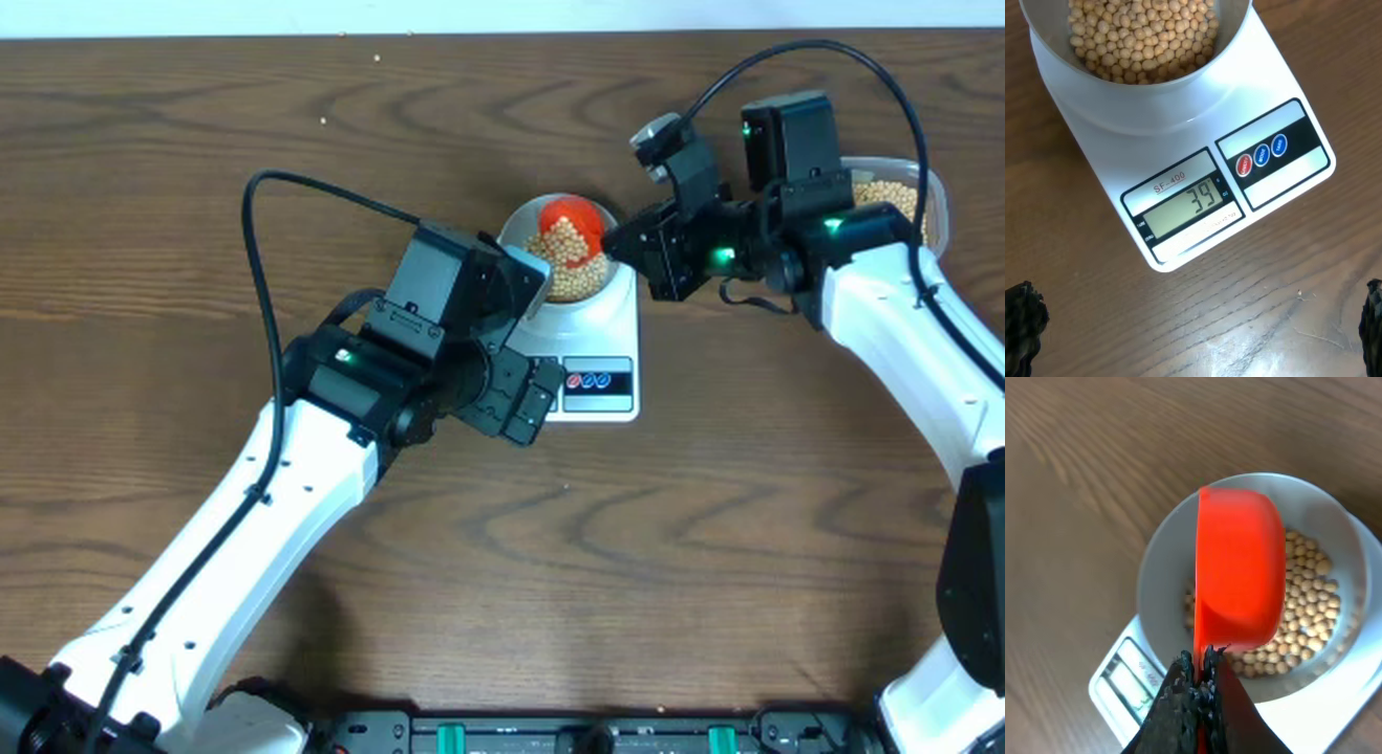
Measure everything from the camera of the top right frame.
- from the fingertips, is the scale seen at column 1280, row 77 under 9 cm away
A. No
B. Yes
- A
